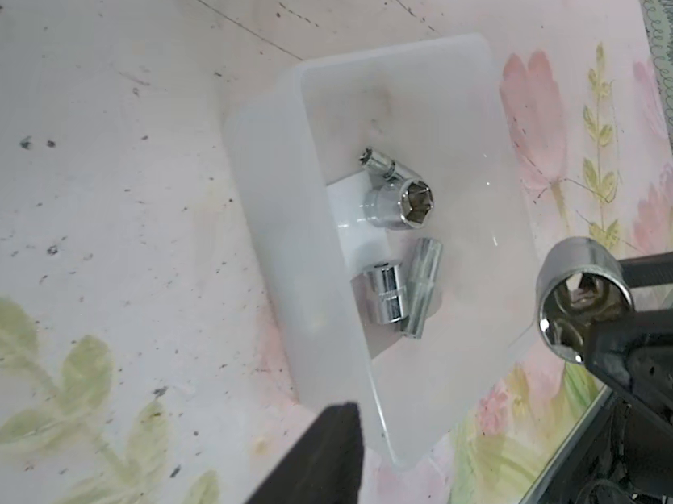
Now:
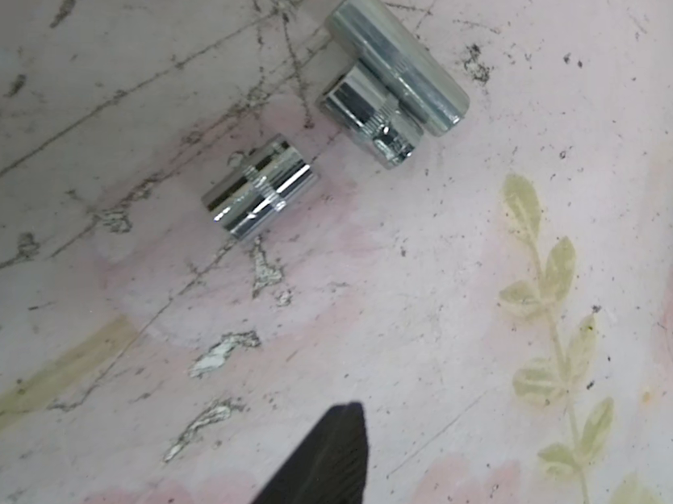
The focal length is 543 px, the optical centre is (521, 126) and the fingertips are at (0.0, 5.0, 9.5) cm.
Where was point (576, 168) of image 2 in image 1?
[80, 257]
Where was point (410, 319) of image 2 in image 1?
out of view
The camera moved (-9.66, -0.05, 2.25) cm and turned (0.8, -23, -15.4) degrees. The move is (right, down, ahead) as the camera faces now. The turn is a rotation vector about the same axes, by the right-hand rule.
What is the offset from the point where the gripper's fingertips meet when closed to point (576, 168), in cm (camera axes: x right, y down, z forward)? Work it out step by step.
In image 1: (80, 257)
Lens distortion: small
Corrected for the turn = (80, 257) rotated by (-0.8, 23, 15.4) degrees = (347, 166)
Disparity in x = 347 - 576 = -229 px
Pixels from centre = 347 - 521 = -174 px
Depth = (focal length * move right - pixels from centre * move ahead) / disparity = (543 * (-9.66) - (-174) * 2.25) / (-229) = (-5245.38 - (-391.5)) / (-229) = -4853.88 / (-229) = 21.2 cm
Right of the camera = (x - centre x) * depth / focal length = (576 - 521) * 21.2 / 543 = 2.1 cm
Down from the camera = (y - centre y) * depth / focal length = (168 - 126) * 21.2 / 543 = 1.6 cm
Offset = (right, down, depth) - fingertips = (2.1, 1.6, 21.2) - (0.0, 5.0, 9.5) = (2.1, -3.4, 11.7) cm
Is that point where the fingertips would close? no
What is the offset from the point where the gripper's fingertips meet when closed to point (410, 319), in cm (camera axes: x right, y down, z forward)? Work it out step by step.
In image 1: out of view, so can't triangulate
Estimated depth ≈ 18.1 cm
Right of the camera ≈ -3.7 cm
Down from the camera ≈ 6.0 cm
Offset = (right, down, depth) - fingertips = (-3.7, 6.0, 18.1) - (0.0, 5.0, 9.5) = (-3.7, 1.0, 8.6) cm
Is that point where the fingertips would close? no
